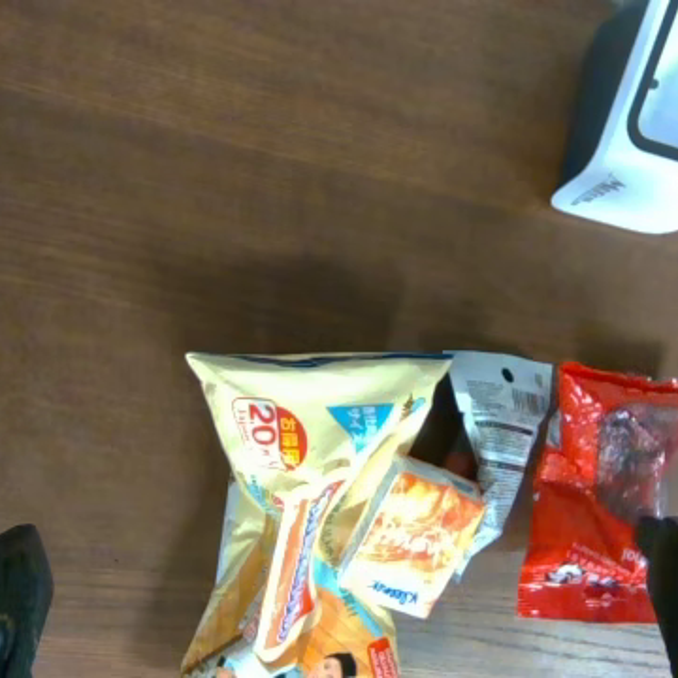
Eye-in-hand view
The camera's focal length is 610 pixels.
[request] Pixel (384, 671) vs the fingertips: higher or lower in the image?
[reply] Lower.
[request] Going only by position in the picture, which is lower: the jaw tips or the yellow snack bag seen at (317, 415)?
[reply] The jaw tips.
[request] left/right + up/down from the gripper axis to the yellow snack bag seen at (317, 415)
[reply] Left by 1.6 cm and down by 8.5 cm.
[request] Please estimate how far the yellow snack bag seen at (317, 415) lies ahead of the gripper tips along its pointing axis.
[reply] About 17.0 cm.
